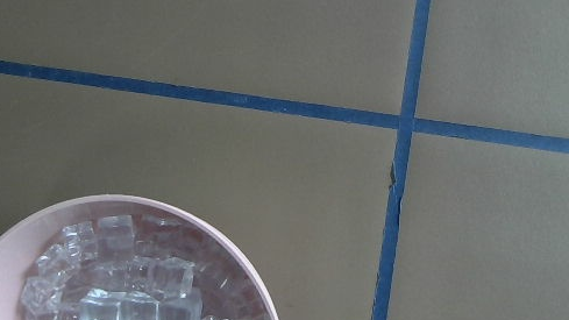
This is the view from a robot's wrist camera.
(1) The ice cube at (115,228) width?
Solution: approx. 0.022 meters
